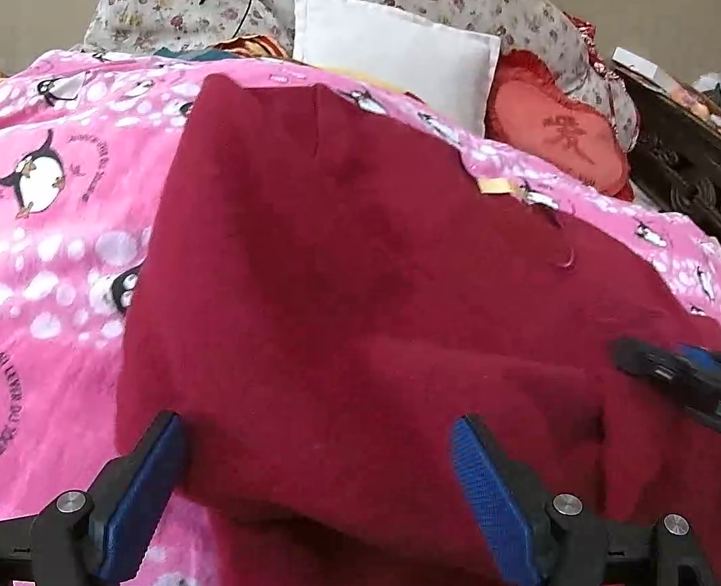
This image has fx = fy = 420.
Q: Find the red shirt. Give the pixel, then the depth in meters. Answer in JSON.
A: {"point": [392, 295], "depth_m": 0.17}
